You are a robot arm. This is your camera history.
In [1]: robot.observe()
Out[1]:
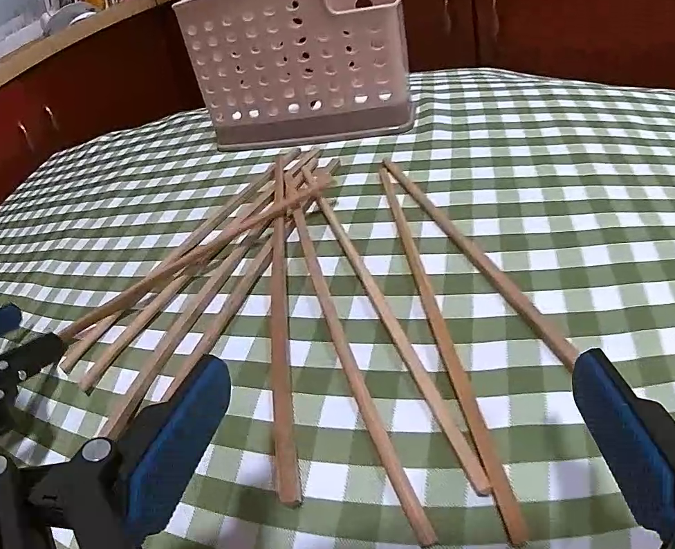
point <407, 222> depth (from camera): 0.234 m.
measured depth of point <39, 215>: 0.389 m.
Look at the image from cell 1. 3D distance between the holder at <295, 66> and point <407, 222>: 0.162 m.
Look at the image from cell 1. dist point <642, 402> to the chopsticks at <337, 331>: 0.131 m.
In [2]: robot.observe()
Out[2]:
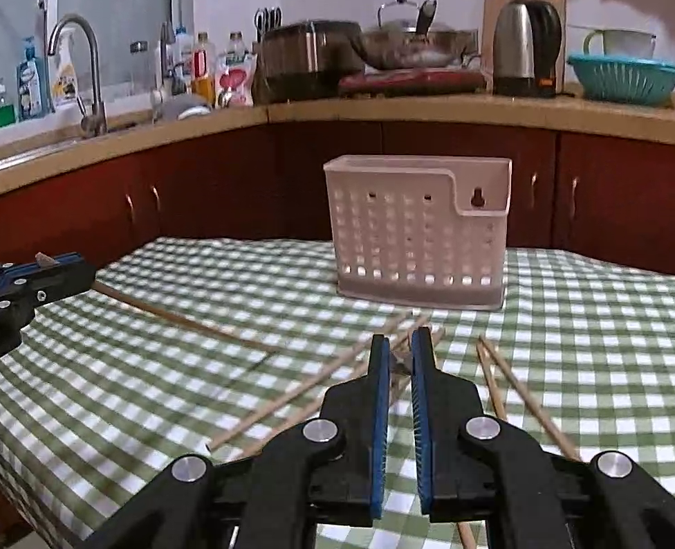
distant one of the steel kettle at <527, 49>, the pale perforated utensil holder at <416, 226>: The steel kettle.
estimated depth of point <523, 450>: 0.064 m.
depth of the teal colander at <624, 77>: 0.679 m.
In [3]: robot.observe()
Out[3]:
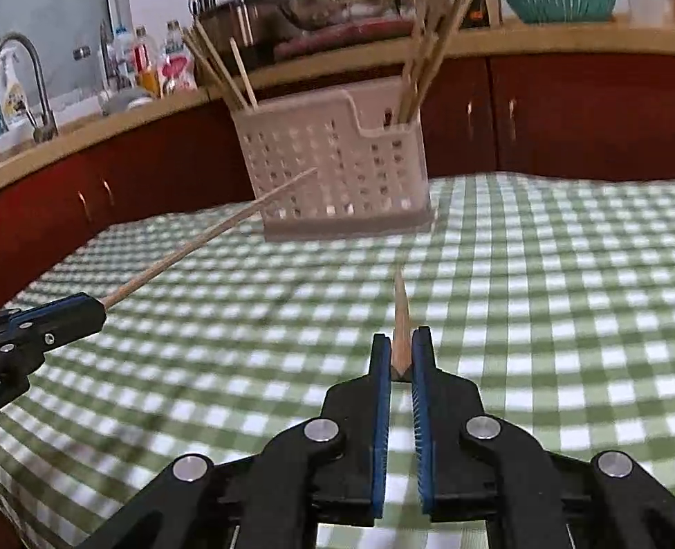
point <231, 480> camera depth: 0.077 m.
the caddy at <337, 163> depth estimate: 0.387 m.
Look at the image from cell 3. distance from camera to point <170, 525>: 0.059 m.
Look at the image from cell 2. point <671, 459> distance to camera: 0.199 m.
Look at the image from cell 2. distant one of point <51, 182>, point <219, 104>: Point <219, 104>.
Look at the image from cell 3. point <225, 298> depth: 0.376 m.
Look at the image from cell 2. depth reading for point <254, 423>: 0.303 m.
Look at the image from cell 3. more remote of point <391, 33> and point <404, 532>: Point <391, 33>.
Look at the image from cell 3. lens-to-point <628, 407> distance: 0.173 m.
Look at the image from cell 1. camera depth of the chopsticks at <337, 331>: 0.187 m.
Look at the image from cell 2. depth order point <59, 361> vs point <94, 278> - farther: Point <59, 361>.
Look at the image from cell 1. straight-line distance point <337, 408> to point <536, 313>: 0.093 m.
